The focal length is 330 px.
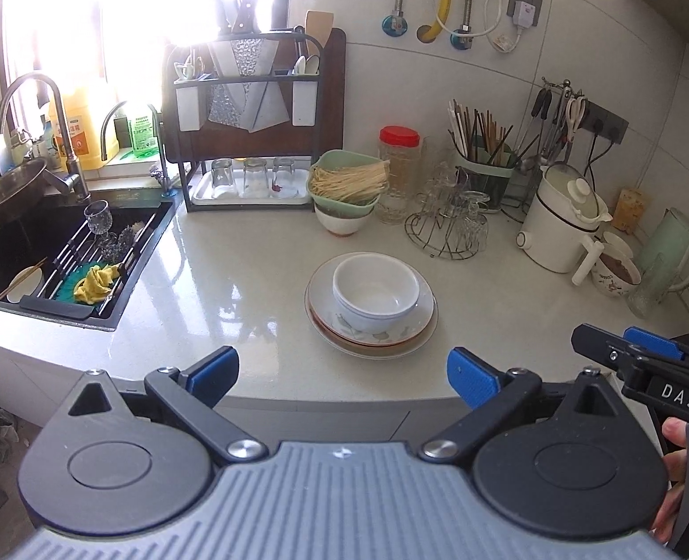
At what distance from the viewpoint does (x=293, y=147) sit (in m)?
0.685

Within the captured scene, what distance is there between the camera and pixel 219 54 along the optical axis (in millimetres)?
463

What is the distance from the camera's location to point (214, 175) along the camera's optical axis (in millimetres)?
689

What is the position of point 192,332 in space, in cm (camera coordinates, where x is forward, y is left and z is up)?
(45.9, 22.8, -8.0)

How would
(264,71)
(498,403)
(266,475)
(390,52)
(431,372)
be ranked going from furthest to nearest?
(390,52), (264,71), (431,372), (498,403), (266,475)

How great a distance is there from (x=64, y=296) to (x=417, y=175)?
832 mm

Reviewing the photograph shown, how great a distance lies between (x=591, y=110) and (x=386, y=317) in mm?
881

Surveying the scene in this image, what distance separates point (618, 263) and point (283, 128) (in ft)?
2.883

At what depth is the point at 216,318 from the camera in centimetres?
48.4

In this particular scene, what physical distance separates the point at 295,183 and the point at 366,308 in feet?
1.299

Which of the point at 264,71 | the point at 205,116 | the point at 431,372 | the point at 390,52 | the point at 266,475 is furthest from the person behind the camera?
the point at 390,52

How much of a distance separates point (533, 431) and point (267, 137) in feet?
2.384

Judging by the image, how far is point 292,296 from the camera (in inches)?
21.10

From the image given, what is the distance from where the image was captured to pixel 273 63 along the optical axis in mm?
492

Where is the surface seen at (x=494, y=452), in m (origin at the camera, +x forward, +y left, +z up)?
(0.055, -0.030, -0.035)

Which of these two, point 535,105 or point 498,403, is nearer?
point 498,403

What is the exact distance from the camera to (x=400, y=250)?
2.134 feet

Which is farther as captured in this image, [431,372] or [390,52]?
[390,52]

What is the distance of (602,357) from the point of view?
0.151 metres

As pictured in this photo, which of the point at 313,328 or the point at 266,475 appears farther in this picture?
the point at 313,328

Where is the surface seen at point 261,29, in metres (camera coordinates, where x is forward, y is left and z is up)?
(0.449, 0.145, 0.438)

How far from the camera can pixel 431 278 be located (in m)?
0.599

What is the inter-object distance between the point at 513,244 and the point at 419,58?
1.595ft
